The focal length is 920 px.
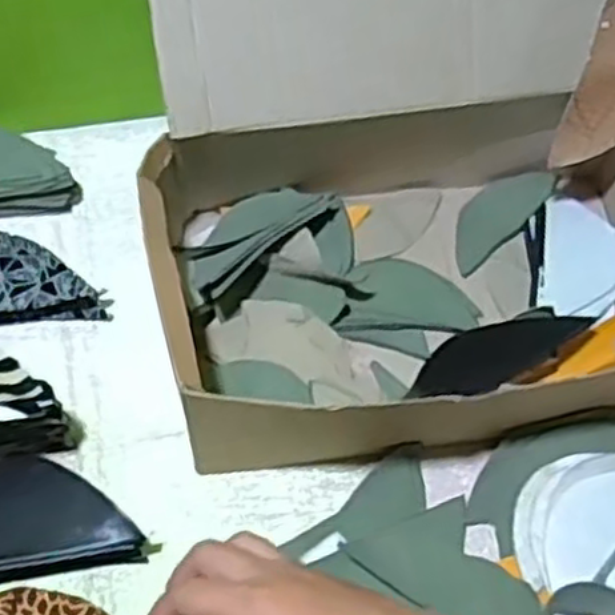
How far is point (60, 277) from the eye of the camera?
2.024 feet

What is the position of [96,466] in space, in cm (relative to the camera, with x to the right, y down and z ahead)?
(-13.4, 10.1, 57.4)

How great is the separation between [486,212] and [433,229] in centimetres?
4.1

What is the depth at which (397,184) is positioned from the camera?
0.677m

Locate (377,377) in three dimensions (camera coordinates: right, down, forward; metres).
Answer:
(0.045, 0.046, 0.600)

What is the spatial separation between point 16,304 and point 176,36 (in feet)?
0.668

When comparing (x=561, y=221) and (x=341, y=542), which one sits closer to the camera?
(x=341, y=542)

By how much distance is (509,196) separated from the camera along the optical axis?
679 millimetres

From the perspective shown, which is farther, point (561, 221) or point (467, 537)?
point (561, 221)

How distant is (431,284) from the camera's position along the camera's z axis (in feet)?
2.117

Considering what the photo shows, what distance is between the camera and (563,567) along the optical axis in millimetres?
537

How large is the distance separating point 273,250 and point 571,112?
8.47 inches

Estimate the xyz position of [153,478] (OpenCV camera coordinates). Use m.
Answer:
(-0.097, 0.108, 0.571)

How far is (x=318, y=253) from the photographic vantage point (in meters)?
0.622

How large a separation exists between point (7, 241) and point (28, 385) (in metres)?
0.155

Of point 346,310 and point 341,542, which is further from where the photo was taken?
point 346,310

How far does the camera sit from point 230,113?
575mm

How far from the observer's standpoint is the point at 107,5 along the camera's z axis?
2.134 ft

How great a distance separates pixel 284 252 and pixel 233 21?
151 mm

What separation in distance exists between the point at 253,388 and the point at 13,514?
0.532 feet

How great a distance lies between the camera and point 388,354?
61.4cm
